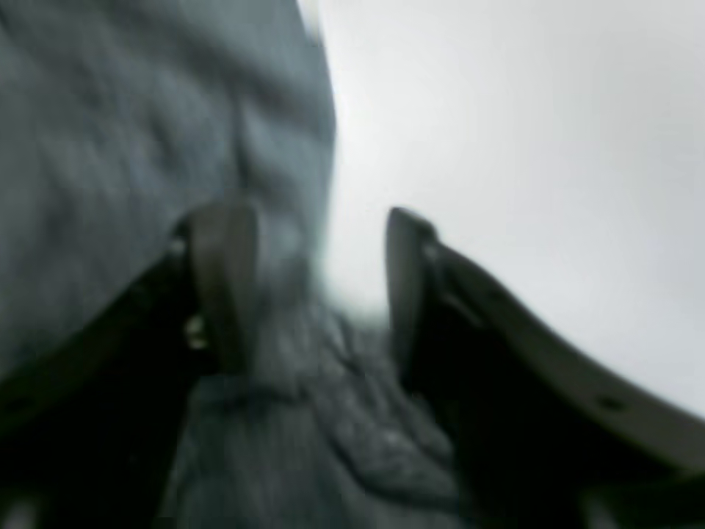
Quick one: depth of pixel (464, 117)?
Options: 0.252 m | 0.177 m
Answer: 0.177 m
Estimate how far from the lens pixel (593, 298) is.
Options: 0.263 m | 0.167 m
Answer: 0.167 m
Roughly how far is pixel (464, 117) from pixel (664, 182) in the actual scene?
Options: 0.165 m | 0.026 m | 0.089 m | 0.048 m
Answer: 0.089 m
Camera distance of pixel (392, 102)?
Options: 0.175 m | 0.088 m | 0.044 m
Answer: 0.175 m
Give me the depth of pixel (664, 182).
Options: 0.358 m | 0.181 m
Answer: 0.181 m
